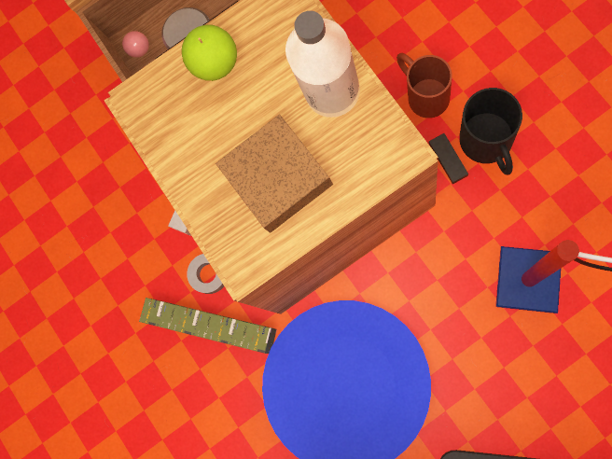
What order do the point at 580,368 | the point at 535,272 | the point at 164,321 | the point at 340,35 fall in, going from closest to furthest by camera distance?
the point at 340,35 < the point at 535,272 < the point at 580,368 < the point at 164,321

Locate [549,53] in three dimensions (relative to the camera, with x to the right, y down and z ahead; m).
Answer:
(0.388, -0.280, 1.128)

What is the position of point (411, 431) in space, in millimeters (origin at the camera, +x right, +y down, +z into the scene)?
(155, 296, 1049)

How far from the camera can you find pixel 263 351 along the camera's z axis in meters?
1.07

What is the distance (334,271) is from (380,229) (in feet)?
0.36

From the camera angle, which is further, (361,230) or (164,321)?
(164,321)

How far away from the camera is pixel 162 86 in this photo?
93.4 centimetres

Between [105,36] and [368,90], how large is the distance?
556 millimetres

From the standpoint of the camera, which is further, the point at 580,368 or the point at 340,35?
the point at 580,368

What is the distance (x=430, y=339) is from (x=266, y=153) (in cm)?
41.5

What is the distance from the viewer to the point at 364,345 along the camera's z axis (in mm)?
1094

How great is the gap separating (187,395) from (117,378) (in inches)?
4.63

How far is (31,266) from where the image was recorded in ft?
3.97

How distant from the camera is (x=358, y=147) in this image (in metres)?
0.88

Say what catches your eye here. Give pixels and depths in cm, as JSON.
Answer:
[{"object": "box", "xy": [208, 326], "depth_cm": 109.6}, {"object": "mug", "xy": [428, 83], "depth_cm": 114.8}]

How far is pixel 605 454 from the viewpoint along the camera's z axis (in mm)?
1015

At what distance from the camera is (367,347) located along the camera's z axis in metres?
1.09

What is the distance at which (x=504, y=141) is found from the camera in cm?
100.8
